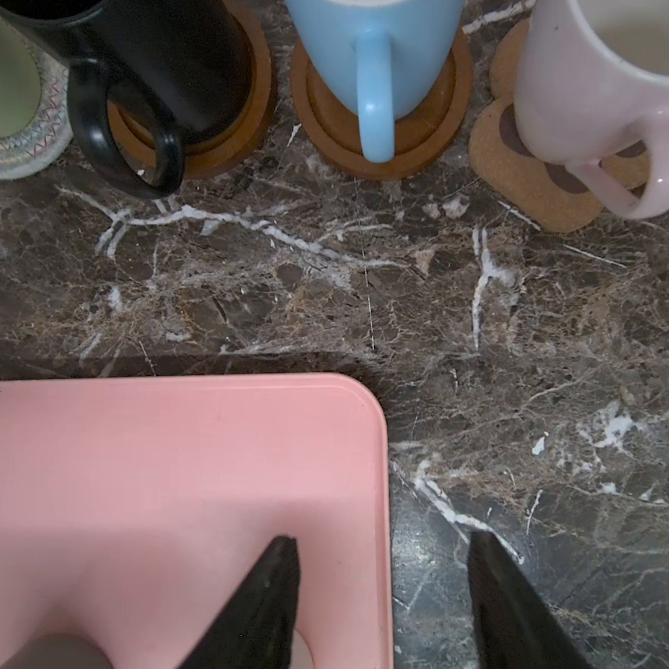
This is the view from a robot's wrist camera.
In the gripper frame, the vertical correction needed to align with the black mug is 0.11 meters up.
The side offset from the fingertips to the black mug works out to 0.10 meters left.
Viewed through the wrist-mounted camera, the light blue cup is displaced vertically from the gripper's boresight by 0.11 meters up.
